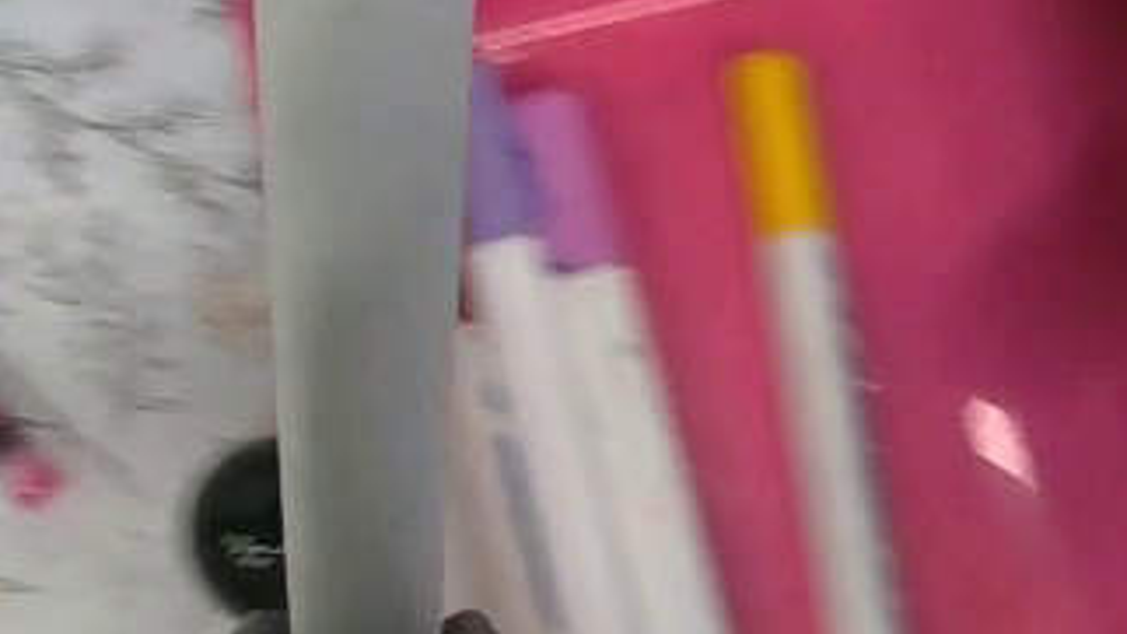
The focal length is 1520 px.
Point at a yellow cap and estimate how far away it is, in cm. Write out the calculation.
Position in the image: (768, 75)
Edges: (762, 54), (797, 229)
Span in the image = sqrt((797 - 762)^2 + (229 - 54)^2) = 178 px
Actual span: about 3.0 cm
Distance from the camera = focal length * actual span / span in the image = 1520 * 3.0 / 178 = 25.6 cm
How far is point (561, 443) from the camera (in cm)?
24.8
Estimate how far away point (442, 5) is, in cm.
8.5
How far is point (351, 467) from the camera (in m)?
0.106
